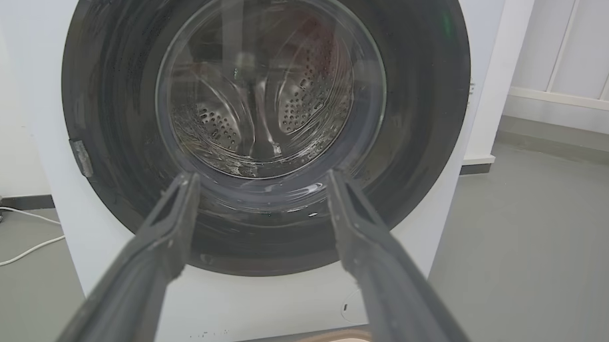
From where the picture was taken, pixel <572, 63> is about 160.4cm away.
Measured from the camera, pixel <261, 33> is 41.4cm away.
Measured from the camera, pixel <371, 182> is 48.8cm away.
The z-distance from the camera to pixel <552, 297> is 81.8cm.
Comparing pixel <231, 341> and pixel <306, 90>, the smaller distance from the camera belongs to pixel <306, 90>.
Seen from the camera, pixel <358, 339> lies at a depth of 52.2cm.
